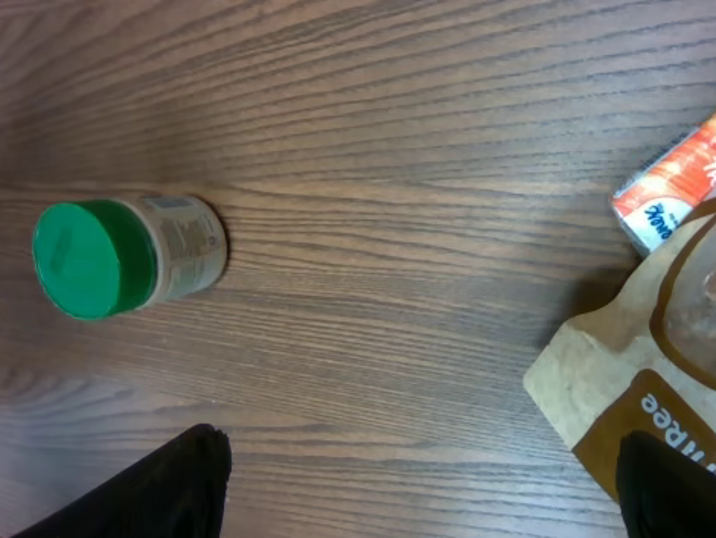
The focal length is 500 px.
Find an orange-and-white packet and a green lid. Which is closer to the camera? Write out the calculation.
Orange-and-white packet: pixel (661, 192), depth ≈ 22.1 cm
Green lid: pixel (93, 244), depth ≈ 26.0 cm
Compare the depths: 22.1 < 26.0
Closer to the camera: orange-and-white packet
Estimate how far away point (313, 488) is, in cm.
35.3
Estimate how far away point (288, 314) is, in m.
0.331
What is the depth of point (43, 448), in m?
0.451
